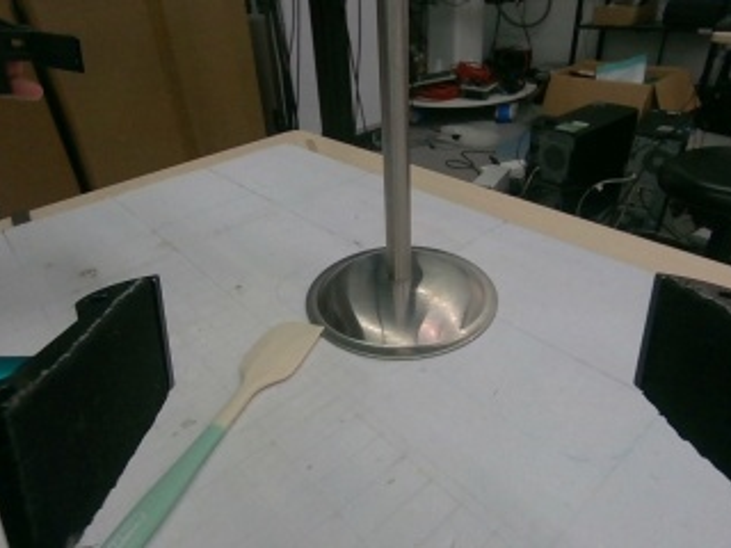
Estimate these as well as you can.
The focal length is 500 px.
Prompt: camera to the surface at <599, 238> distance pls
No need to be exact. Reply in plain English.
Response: Maybe 450 mm.

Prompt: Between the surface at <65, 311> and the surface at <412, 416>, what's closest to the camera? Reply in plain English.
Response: I'd say the surface at <412, 416>.

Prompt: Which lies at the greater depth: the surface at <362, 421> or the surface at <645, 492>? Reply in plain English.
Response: The farther one is the surface at <362, 421>.

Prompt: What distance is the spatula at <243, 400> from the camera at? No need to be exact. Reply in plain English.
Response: 306 mm or so.

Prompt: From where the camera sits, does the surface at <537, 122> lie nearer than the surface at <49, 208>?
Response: No

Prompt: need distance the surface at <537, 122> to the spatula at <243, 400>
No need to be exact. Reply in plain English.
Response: approx 1614 mm

